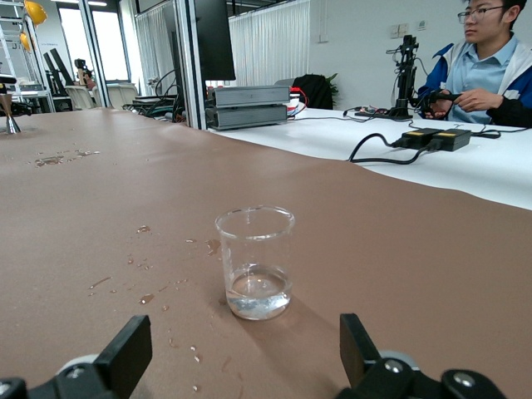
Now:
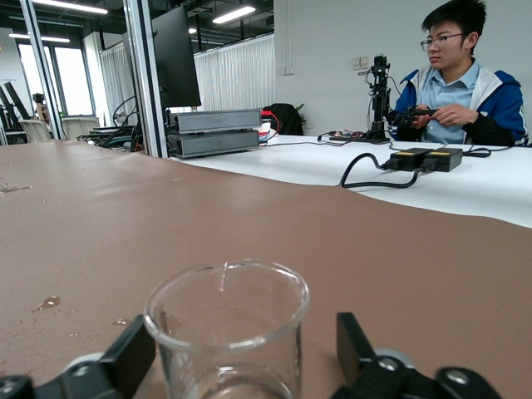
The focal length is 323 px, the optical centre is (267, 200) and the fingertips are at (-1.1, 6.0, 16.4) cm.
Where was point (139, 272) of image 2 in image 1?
[195, 215]
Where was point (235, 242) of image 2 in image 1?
[261, 199]
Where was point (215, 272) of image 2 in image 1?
[243, 213]
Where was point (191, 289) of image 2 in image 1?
[233, 221]
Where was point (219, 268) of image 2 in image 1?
[245, 211]
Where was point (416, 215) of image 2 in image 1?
[407, 188]
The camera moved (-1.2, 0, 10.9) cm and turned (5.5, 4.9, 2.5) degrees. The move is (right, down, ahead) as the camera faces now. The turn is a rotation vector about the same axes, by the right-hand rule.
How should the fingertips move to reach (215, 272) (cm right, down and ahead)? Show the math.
Same point in image 1: (243, 213)
Lens distortion: small
With the camera's turn undone = (243, 213) rotated by (-5.5, -4.9, -2.5) degrees = (216, 246)
Shift in y = 246 - 272 = -26 px
Pixels from centre = 246 - 200 = 46 px
Depth = (focal length * move down - pixels from centre * move ahead) / shift = (323 * 0 - 46 * 10.9) / (-26) = (0 - 501.4) / (-26) = -501.4 / (-26) = 19.3 cm
Right of the camera = (x - centre x) * depth / focal length = (215 - 267) * 19.3 / 323 = -3.1 cm
Down from the camera = (y - centre y) * depth / focal length = (272 - 200) * 19.3 / 323 = 4.3 cm
Offset = (right, down, depth) - fingertips = (-3.1, 4.3, 19.3) - (-1.1, 6.0, 16.4) = (-2.0, -1.7, 2.9) cm
Between the fingers? no
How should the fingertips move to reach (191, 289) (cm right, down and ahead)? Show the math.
Same point in image 1: (233, 221)
Lens distortion: small
With the camera's turn undone = (233, 221) rotated by (-5.5, -4.9, -2.5) degrees = (206, 255)
Shift in y = 255 - 289 = -34 px
Pixels from centre = 255 - 200 = 55 px
Depth = (focal length * move down - pixels from centre * move ahead) / shift = (323 * 0 - 55 * 10.9) / (-34) = (0 - 599.5) / (-34) = -599.5 / (-34) = 17.6 cm
Right of the camera = (x - centre x) * depth / focal length = (191 - 267) * 17.6 / 323 = -4.1 cm
Down from the camera = (y - centre y) * depth / focal length = (289 - 200) * 17.6 / 323 = 4.8 cm
Offset = (right, down, depth) - fingertips = (-4.1, 4.8, 17.6) - (-1.1, 6.0, 16.4) = (-3.0, -1.2, 1.2) cm
Between the fingers? maybe
